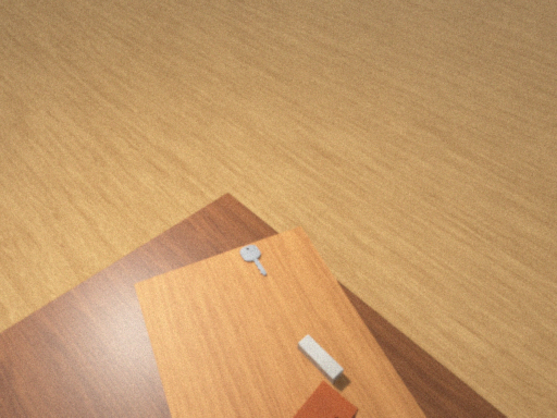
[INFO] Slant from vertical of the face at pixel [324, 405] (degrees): 90
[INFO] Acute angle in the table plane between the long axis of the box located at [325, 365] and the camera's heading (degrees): 42
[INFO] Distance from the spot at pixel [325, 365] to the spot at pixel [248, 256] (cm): 20
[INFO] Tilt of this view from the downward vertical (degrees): 43
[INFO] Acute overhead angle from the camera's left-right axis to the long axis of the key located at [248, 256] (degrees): 60
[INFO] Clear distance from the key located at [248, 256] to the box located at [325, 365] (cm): 11
